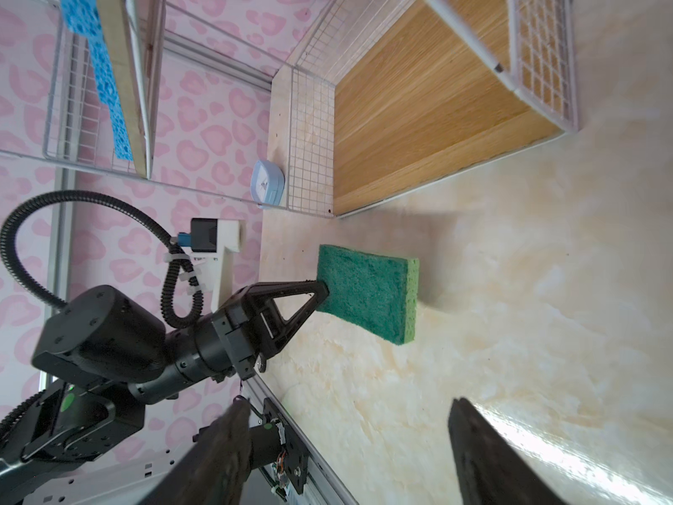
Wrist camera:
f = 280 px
Operator: Guess how far the point at (319, 362) is from the lens. Answer in centimeters. Leave out the unit.
Robot: 45.5
Operator: Is the point at (94, 246) at a shallower depth than the point at (377, 460)?
Robot: No.
Operator: Please report the distance between the lens and the point at (375, 443). Answer in centimeters. Leave out the unit.
Robot: 33.3
Operator: Could you check if the point at (292, 53) is closer to the camera than 100 cm?
Robot: Yes.
Operator: How far do you reckon the point at (292, 53) is from the point at (94, 246), in centimeters? Leave out the unit.
Robot: 60.2
